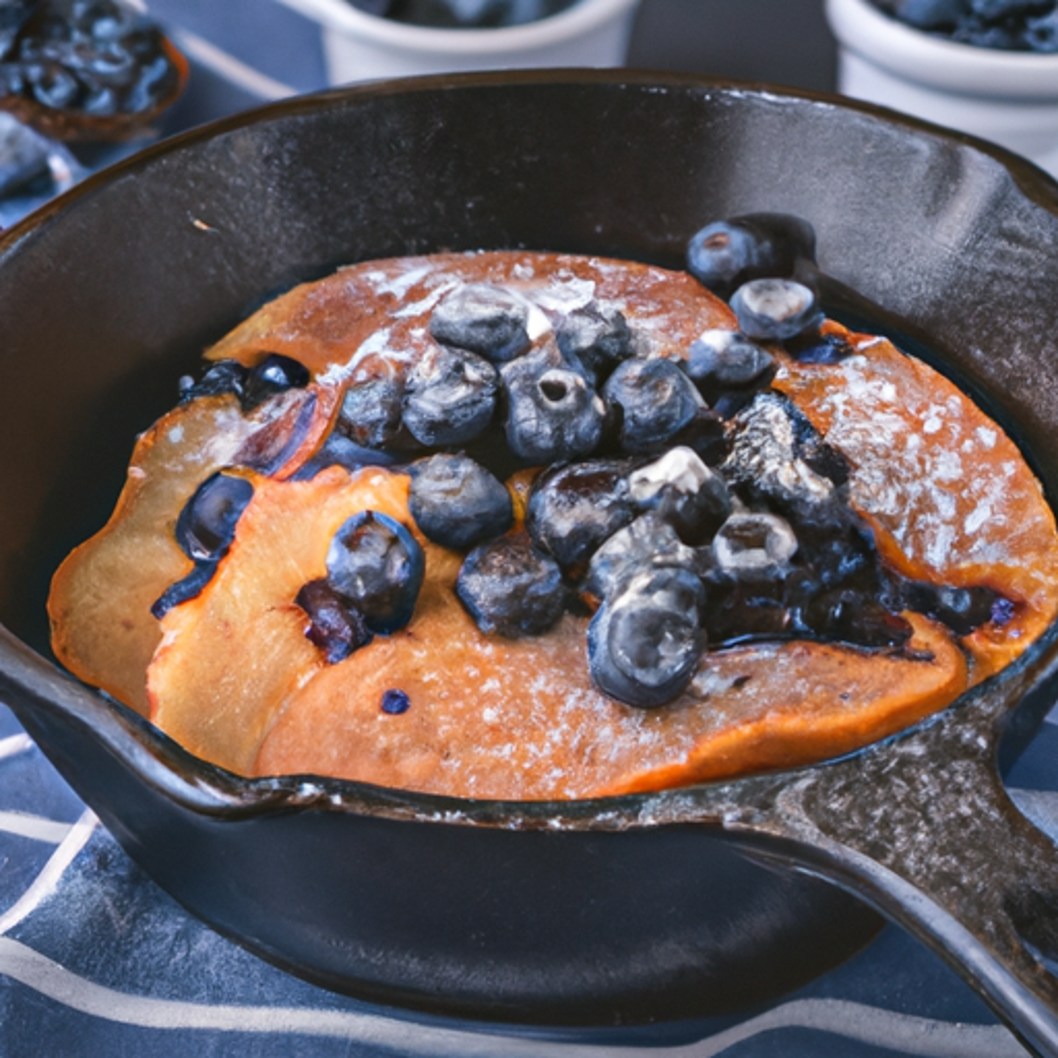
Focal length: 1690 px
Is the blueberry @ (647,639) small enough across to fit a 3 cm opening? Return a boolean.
True

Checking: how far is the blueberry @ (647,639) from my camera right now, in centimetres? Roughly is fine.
Its depth is about 22 cm.

